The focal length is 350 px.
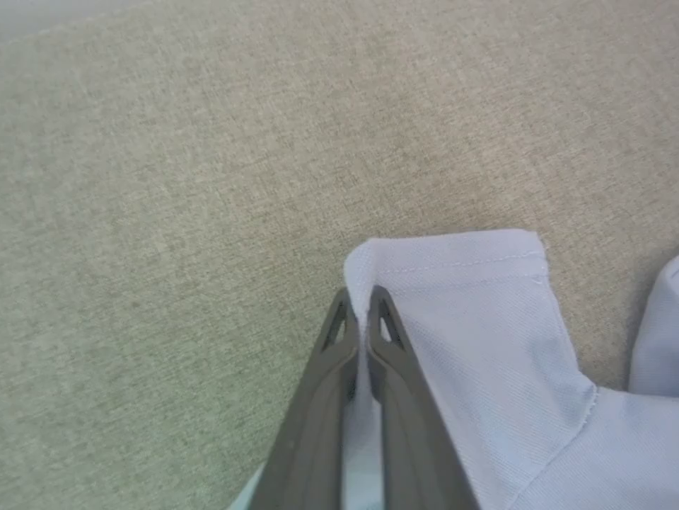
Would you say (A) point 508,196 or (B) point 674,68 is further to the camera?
(B) point 674,68

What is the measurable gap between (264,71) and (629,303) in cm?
19.1

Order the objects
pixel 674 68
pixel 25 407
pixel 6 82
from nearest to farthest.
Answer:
pixel 25 407
pixel 6 82
pixel 674 68

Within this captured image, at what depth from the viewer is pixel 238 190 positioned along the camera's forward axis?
0.138m

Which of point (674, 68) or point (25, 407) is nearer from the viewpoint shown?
point (25, 407)

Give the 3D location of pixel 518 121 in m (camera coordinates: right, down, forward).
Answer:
(0.083, -0.062, 0.153)

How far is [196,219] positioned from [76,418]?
7.6 cm

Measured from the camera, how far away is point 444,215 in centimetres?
14.1

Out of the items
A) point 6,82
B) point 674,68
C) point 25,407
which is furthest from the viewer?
point 674,68

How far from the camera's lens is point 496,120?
15.2 centimetres

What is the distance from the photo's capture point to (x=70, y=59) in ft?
0.475

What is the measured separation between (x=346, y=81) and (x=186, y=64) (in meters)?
0.067

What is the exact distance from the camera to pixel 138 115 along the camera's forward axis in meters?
0.141

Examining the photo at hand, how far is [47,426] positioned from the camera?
0.121m

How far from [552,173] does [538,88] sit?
4.4cm

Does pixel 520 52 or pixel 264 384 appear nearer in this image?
pixel 264 384

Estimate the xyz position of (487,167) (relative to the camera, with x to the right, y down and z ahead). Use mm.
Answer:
(65, -39, 147)

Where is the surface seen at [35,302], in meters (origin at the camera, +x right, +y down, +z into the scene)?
(-0.104, 0.016, 0.127)

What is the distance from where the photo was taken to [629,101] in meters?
0.161

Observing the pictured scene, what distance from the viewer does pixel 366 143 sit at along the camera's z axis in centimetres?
14.5

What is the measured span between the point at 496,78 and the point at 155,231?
162mm

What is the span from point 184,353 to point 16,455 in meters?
0.061

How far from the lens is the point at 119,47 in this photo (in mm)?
147
